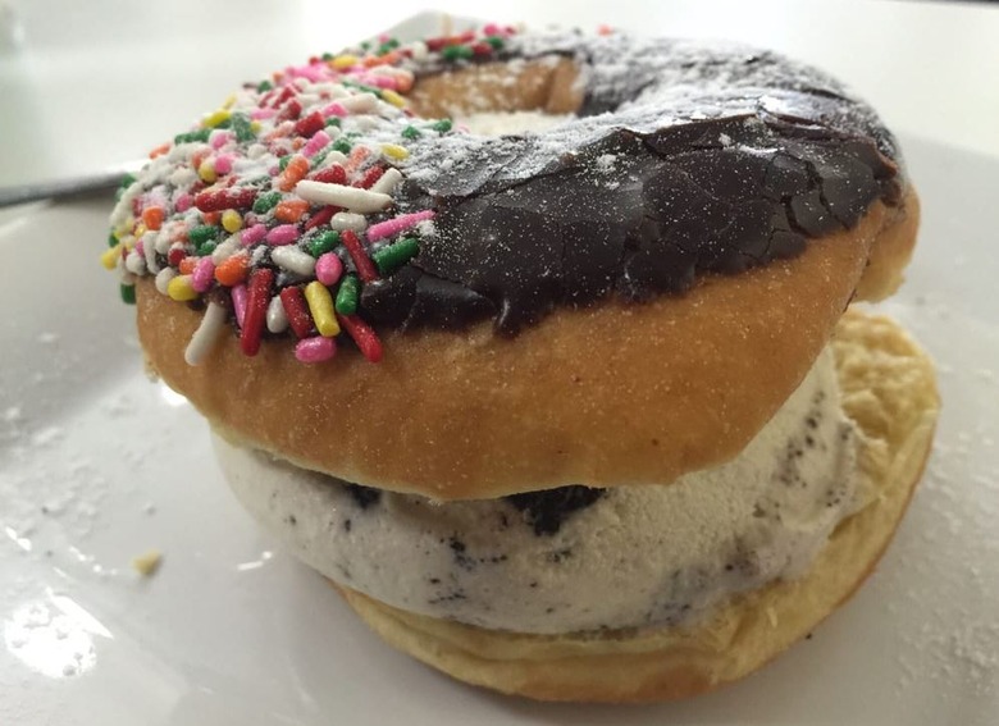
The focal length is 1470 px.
The length of the top doughnut half is what (cm)? -> 8.1
Tell me the distance from the viewpoint to the cookies and cream ice cream. Answer in cm. -> 17.6
Estimate the true distance between the cookies and cream ice cream at (579, 529) and the top doughnut half at (584, 277). Answer in cm. -> 3.4
